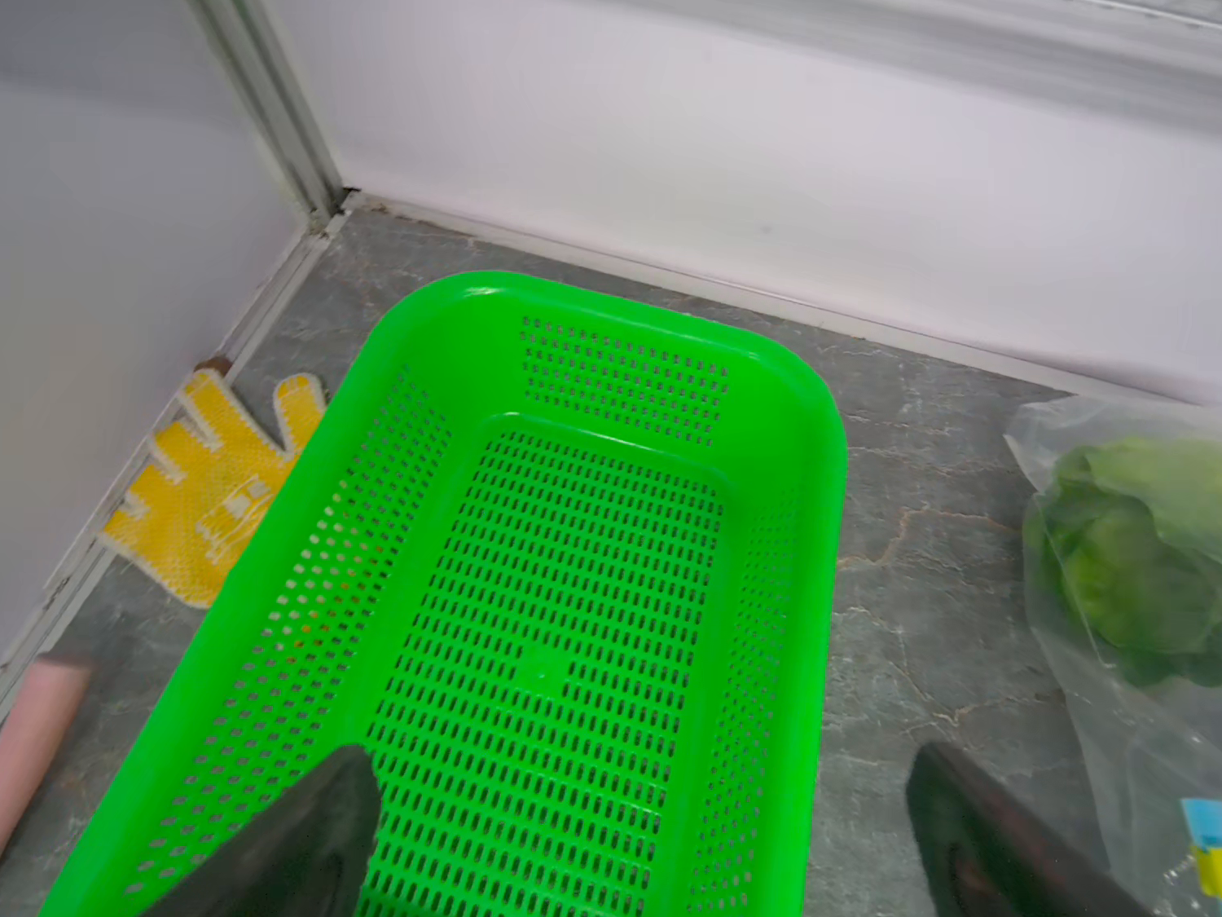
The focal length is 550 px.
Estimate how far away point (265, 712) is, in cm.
25.4
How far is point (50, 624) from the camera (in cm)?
36.3
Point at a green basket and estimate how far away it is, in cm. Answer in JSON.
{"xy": [832, 459], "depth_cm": 28.4}
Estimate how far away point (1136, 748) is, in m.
0.324
